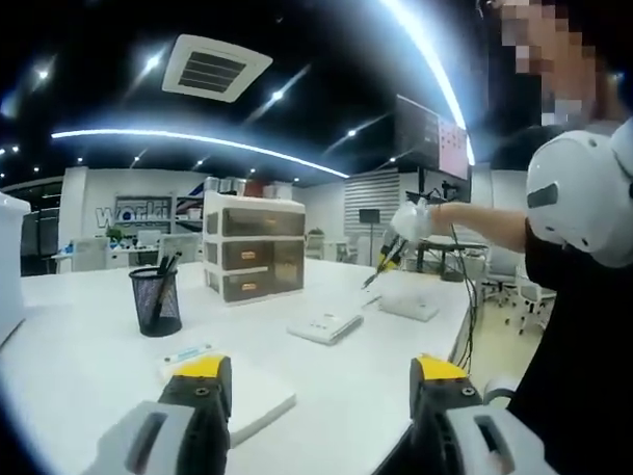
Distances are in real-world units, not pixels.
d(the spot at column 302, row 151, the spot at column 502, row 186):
4.4 m.
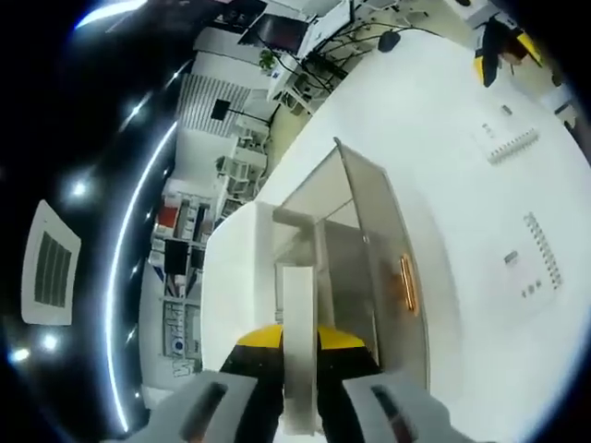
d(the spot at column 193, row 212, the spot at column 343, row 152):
5.5 m.
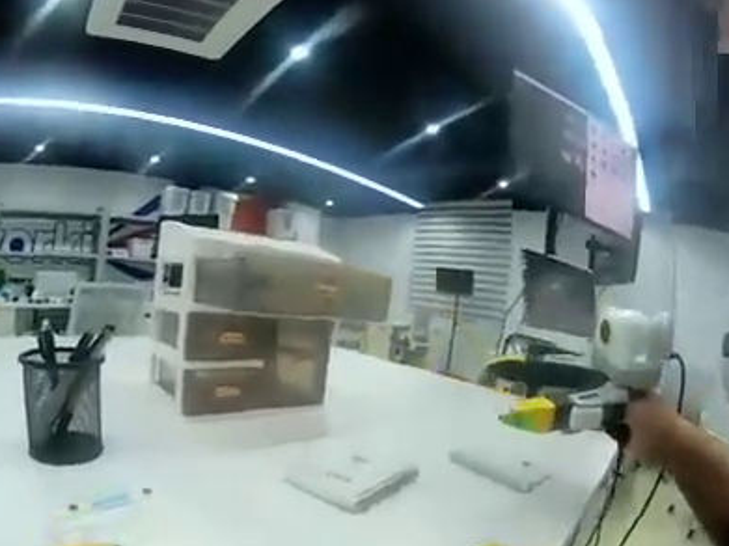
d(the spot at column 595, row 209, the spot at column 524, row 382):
0.9 m.
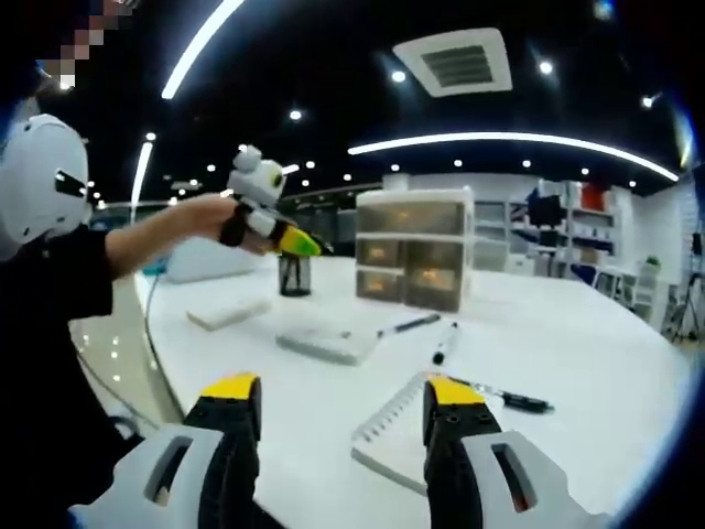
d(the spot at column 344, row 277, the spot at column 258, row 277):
0.3 m.
